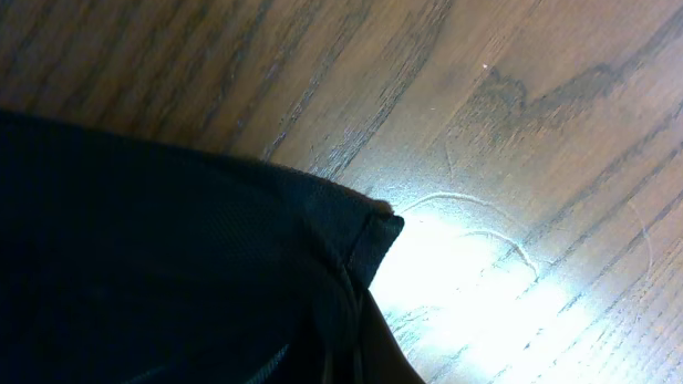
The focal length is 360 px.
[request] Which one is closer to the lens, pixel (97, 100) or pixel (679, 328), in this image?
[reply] The closer one is pixel (97, 100).
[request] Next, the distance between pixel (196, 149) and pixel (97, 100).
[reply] Approximately 21 mm.
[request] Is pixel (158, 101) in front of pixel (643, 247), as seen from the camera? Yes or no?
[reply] yes
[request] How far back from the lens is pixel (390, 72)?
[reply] Roughly 85 mm from the viewpoint.
